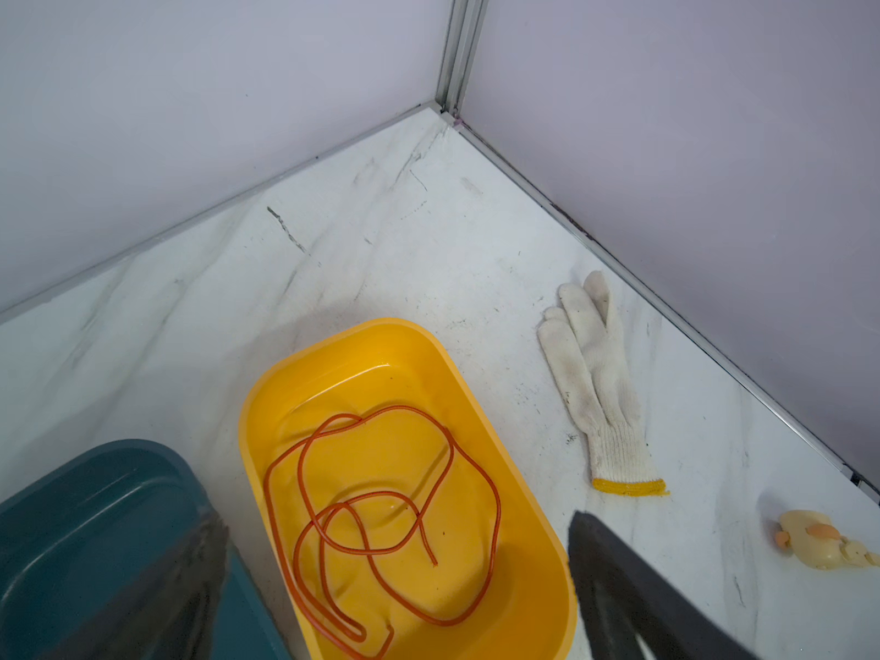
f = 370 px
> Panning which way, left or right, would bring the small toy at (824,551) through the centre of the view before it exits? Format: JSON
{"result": "right"}
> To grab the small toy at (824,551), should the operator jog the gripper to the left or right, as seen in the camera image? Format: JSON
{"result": "right"}
